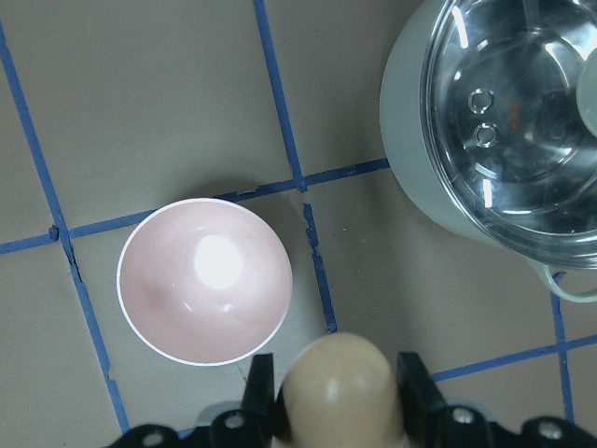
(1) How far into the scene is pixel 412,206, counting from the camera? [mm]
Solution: 435 millimeters
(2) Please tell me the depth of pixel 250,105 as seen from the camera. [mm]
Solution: 412 millimeters
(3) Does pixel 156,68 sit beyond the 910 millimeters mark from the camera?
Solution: no
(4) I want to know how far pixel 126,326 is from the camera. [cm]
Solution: 44.3 centimeters
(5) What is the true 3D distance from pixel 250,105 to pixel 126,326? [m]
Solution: 0.256 meters
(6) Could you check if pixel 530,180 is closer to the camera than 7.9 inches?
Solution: no
